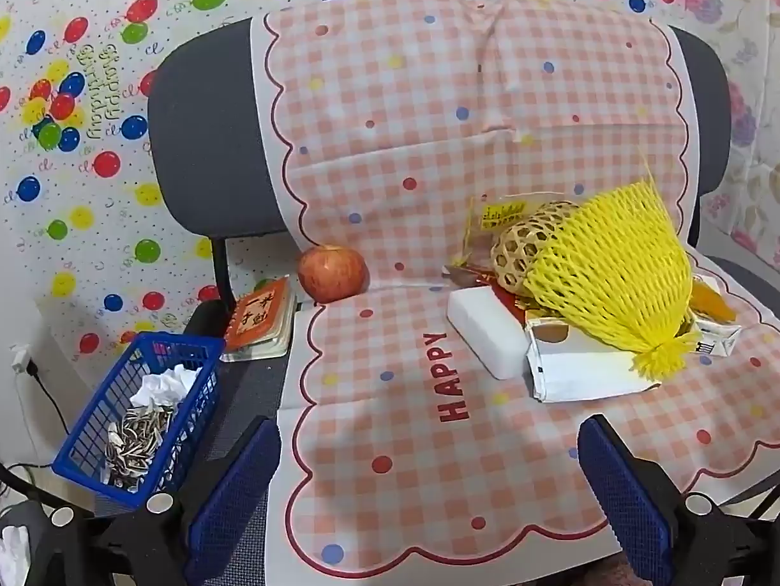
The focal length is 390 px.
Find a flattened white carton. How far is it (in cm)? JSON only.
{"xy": [577, 370], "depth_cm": 28.7}
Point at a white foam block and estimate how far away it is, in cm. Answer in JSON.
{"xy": [484, 326], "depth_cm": 32.9}
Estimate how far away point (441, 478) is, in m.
0.260
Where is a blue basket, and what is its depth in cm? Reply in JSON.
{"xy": [105, 441], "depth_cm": 24.4}
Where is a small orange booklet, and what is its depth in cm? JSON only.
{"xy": [261, 319], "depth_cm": 39.3}
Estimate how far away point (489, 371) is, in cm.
33.1
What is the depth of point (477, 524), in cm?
23.0
